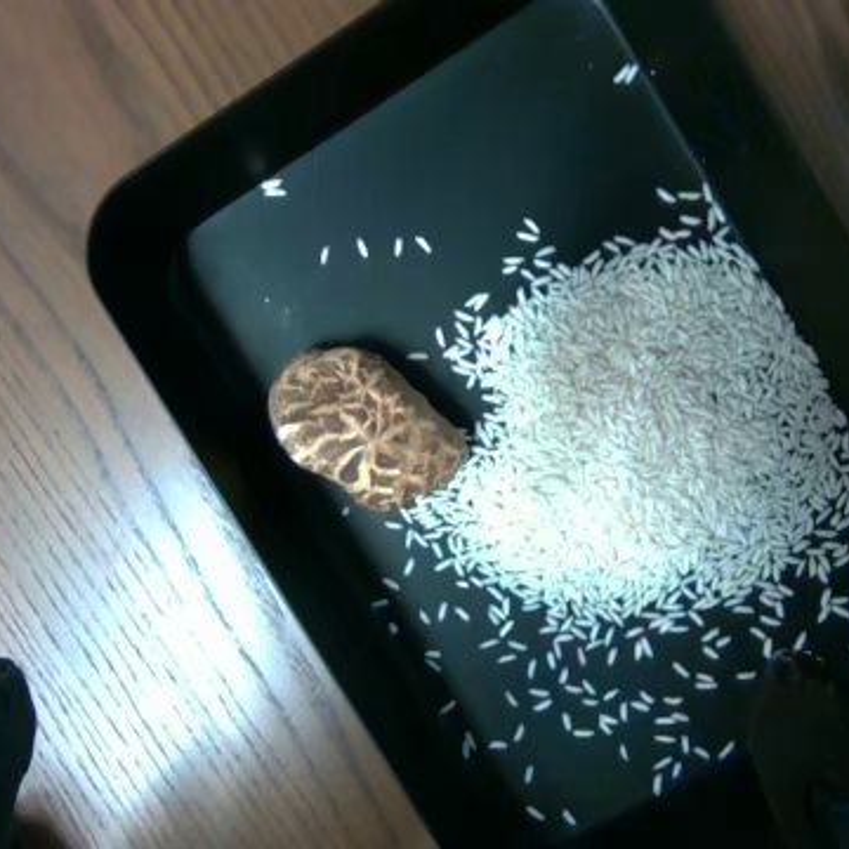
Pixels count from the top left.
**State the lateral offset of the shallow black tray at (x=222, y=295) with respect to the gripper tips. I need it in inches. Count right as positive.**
-2.2

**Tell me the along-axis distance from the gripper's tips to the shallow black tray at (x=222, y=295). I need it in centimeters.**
18.2

